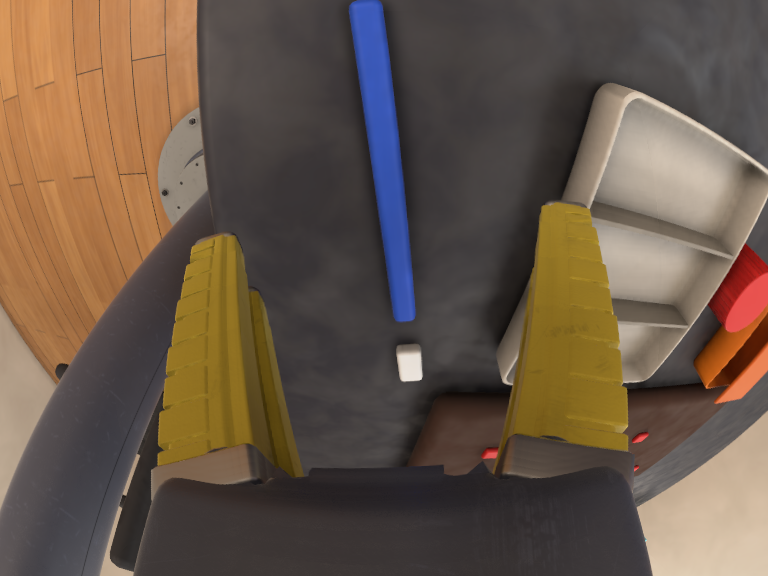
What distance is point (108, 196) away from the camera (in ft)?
2.99

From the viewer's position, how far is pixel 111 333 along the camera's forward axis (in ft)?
1.28

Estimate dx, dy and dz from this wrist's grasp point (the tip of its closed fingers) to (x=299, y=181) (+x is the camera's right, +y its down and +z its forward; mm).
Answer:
(-45, -41, 24)

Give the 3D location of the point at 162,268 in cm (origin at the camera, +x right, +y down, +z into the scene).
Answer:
(-37.2, -3.3, 51.3)

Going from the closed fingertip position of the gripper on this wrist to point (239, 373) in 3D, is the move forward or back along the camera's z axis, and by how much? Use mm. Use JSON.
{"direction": "back", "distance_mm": 68}

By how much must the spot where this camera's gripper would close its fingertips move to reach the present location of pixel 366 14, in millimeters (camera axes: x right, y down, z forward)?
(-10, -96, -34)

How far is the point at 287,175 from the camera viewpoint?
0.551 feet

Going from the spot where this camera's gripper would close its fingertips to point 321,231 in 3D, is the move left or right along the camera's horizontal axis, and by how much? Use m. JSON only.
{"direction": "left", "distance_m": 0.037}

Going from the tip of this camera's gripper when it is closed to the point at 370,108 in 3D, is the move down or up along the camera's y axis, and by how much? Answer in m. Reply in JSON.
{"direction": "up", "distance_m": 0.064}

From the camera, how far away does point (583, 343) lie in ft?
0.23

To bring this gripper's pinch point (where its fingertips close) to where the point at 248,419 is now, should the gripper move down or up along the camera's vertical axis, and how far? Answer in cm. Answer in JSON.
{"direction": "down", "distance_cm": 4.1}

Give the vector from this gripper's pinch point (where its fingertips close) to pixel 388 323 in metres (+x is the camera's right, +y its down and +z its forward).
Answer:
(0.000, 0.037, 0.087)

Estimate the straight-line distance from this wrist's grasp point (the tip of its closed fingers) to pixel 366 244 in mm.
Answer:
51

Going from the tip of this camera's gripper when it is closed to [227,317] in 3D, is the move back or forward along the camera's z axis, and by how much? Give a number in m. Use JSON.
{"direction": "back", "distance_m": 0.052}

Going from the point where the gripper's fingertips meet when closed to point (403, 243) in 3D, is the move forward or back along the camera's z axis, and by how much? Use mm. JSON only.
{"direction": "forward", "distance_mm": 37}

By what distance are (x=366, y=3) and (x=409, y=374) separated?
230 millimetres

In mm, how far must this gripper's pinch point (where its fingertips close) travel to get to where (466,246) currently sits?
65

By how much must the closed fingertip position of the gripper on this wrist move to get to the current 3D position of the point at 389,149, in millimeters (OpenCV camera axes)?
(0, -49, 5)
